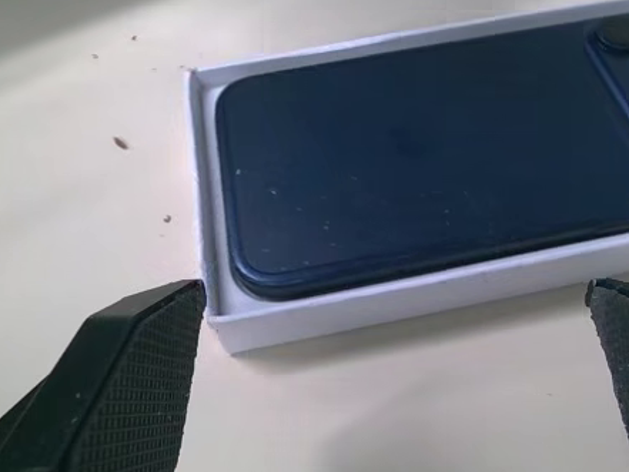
Of pixel (377, 367) and pixel (26, 401), the one farther from the camera is pixel (377, 367).
In camera coordinates, pixel (347, 245) has a depth of 14.3 centimeters.
The range from the camera to the white box located at (498, 284) is 14.1 centimeters.
Comparing pixel (278, 44) with pixel (300, 277), the object at greater depth is pixel (278, 44).
Pixel (290, 228) sits 14.8 centimeters from the camera.
The depth of pixel (257, 67) is 19.2 centimeters.
As the crow flies, the white box located at (498, 284) to pixel (377, 367) is 3.8 centimeters.
